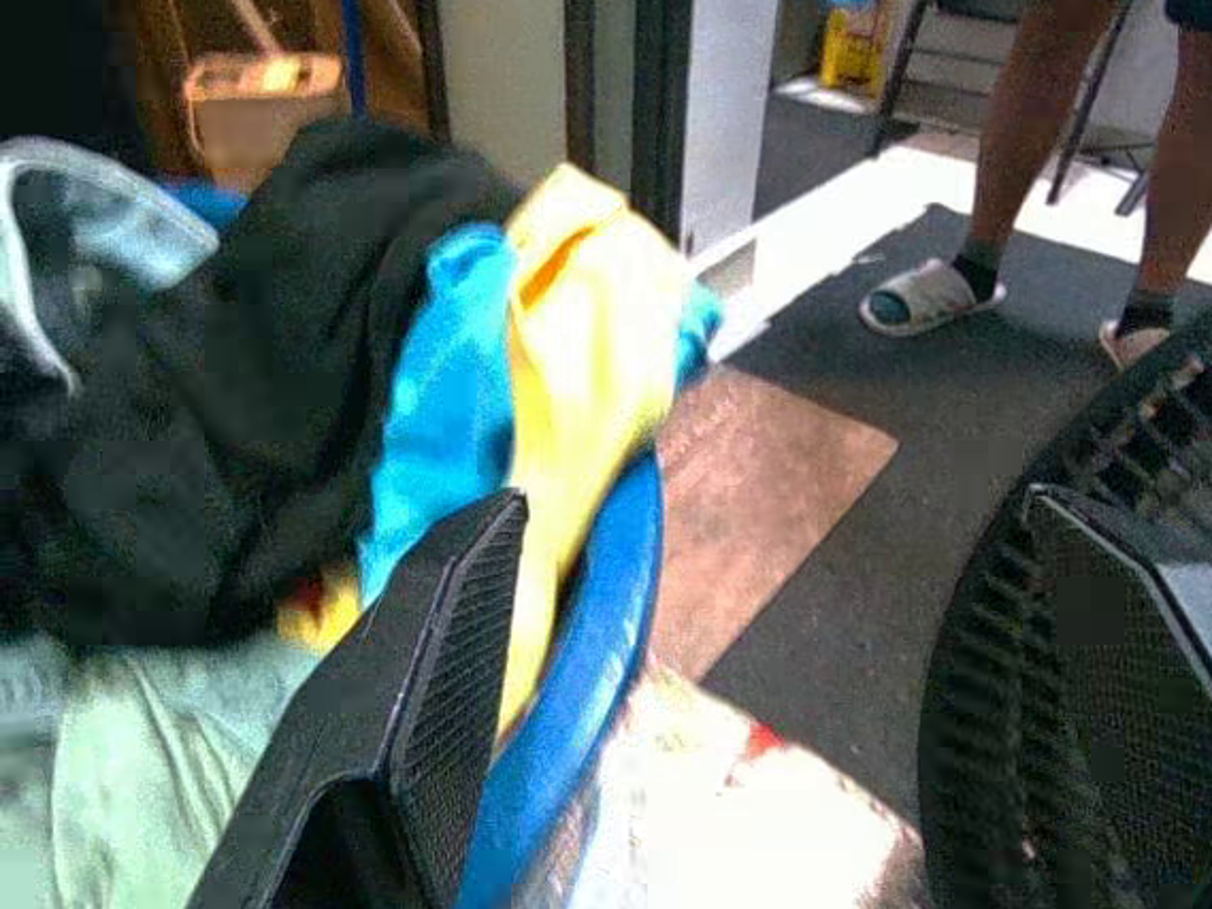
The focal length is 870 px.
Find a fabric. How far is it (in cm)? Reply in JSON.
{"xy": [599, 288], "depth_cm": 19.7}
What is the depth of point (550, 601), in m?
0.171
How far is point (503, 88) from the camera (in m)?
1.022
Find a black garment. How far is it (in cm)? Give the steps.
Pixel: (201, 482)
Endpoints: (122, 642), (370, 121)
Apparent size = √((370 − 122)² + (642 − 121)²) = 577 px
Actual size ≈ 15.1 cm
Depth = focal length × actual size / apparent size = 870 × 15.1 / 577 = 22.8 cm
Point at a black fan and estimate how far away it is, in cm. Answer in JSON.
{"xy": [1142, 735], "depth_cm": 8.2}
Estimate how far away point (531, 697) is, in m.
0.167
